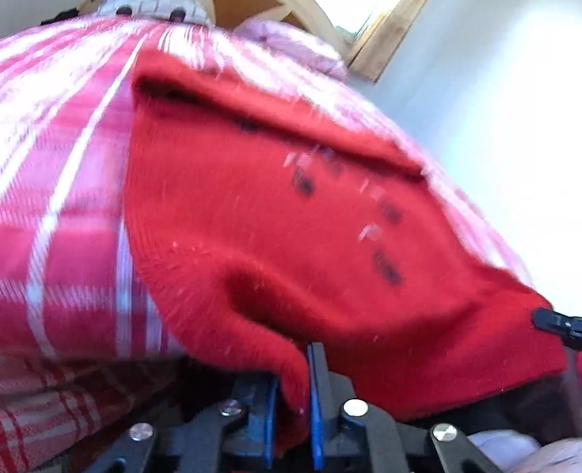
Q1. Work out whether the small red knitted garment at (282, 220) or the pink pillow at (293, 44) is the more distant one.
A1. pink pillow

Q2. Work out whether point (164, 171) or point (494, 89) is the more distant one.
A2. point (494, 89)

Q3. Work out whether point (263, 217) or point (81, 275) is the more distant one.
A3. point (263, 217)

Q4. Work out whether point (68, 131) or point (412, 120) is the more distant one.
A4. point (412, 120)

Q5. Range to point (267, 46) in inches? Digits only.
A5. 48.6

